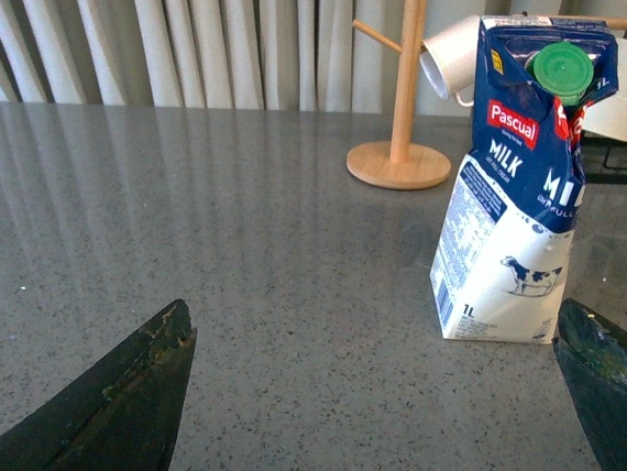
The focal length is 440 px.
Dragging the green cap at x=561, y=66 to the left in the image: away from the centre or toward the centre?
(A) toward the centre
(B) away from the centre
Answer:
A
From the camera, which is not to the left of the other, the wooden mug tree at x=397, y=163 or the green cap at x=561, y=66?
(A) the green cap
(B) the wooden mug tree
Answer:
A
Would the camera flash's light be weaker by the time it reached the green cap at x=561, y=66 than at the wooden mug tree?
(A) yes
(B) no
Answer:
B
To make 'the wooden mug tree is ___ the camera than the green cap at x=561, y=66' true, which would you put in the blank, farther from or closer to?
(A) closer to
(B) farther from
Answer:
B
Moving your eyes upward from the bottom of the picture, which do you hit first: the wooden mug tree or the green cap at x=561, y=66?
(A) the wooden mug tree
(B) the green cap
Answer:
A
